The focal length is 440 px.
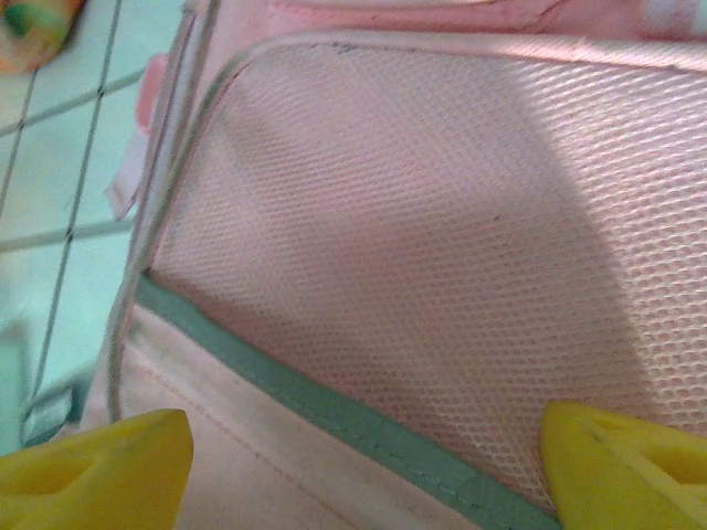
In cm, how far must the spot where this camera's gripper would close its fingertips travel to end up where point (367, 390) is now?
1.8

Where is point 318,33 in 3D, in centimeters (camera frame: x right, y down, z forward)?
(-1.0, -7.0, 12.9)

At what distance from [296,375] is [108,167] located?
21.7 centimetres

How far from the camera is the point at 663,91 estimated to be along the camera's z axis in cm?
9.1

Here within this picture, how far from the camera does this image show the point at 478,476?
0.094 meters

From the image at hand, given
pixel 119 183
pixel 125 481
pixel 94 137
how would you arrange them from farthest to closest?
1. pixel 94 137
2. pixel 119 183
3. pixel 125 481

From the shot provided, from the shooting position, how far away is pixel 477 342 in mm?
102

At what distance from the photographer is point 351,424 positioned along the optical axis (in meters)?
0.109

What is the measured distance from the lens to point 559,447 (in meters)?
0.084

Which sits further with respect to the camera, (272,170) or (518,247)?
(272,170)

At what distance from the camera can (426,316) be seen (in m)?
0.108

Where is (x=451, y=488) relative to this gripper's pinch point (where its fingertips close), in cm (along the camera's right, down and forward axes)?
(2.0, 1.4, 0.3)

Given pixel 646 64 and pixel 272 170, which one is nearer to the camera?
pixel 646 64

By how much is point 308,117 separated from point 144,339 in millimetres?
82

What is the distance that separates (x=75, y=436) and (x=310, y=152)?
0.087 metres

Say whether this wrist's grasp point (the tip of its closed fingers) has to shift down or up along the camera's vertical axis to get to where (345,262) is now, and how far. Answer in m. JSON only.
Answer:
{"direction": "up", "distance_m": 0.036}

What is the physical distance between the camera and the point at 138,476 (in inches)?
2.94

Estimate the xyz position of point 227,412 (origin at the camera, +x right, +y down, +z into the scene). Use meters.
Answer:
(-0.034, 0.038, 0.117)

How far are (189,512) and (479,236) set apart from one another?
10.9 cm

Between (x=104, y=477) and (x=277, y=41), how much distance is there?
4.88 inches

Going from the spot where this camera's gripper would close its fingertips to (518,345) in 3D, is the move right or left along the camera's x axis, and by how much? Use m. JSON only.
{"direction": "right", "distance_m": 0.035}

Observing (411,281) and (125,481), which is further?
(411,281)

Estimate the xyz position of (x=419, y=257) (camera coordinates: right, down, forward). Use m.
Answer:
(0.017, -0.003, 0.112)

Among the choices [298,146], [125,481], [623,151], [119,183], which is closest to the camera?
[125,481]

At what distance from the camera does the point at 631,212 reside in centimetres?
9.1

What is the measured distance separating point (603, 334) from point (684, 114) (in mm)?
48

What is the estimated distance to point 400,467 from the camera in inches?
4.00
